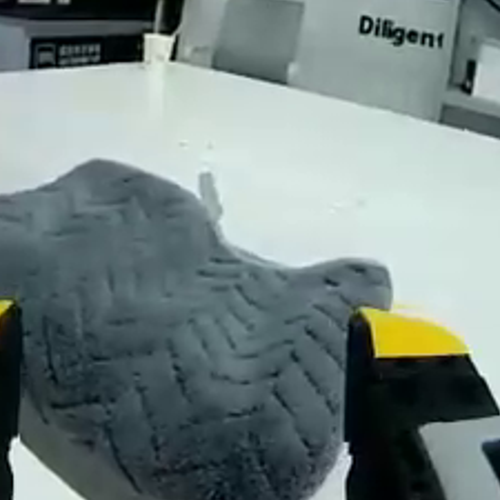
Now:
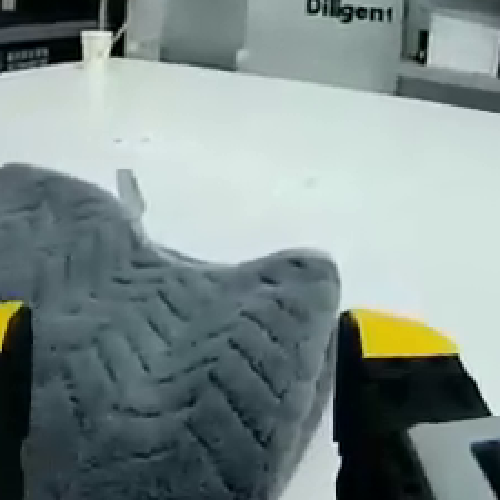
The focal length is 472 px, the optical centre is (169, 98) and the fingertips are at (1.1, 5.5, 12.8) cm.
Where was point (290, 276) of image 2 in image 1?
[351, 280]
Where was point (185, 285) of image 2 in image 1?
[259, 281]
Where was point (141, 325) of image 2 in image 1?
[224, 311]
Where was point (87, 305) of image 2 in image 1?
[178, 291]
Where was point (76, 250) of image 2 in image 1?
[167, 243]
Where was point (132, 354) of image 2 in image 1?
[220, 333]
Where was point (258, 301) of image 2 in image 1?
[327, 297]
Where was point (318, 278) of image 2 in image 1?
[376, 283]
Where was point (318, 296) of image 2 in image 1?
[377, 298]
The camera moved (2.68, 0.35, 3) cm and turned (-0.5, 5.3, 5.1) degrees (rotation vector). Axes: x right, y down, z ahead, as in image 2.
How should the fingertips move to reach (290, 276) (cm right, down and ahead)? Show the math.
In image 1: (351, 280)
Lens distortion: too large to triangulate
Depth ~ 19.3 cm
Right of the camera ~ 5.3 cm
Down from the camera ~ 7.9 cm
Offset = (right, down, depth) - fingertips = (5.3, 7.9, 19.3) - (1.1, 5.5, 12.8) = (4.2, 2.4, 6.5) cm
Between the fingers? no
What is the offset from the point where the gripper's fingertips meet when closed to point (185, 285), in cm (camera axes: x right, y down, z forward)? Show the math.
In image 1: (259, 281)
Lens distortion: too large to triangulate
Depth ~ 20.6 cm
Right of the camera ~ 0.8 cm
Down from the camera ~ 8.6 cm
Offset = (right, down, depth) - fingertips = (0.8, 8.6, 20.6) - (1.1, 5.5, 12.8) = (-0.3, 3.1, 7.8) cm
Between the fingers? no
